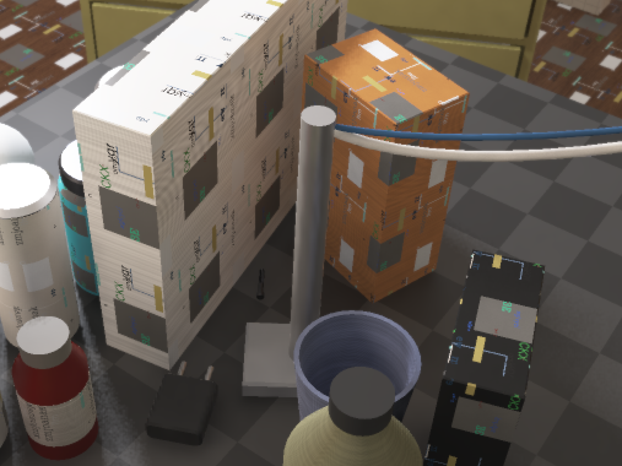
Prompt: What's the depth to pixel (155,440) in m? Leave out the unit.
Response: 0.624

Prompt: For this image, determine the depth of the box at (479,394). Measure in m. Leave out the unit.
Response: 0.466

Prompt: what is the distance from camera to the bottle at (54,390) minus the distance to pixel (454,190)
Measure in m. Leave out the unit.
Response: -0.262

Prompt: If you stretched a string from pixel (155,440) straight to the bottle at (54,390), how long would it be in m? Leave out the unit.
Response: 0.088

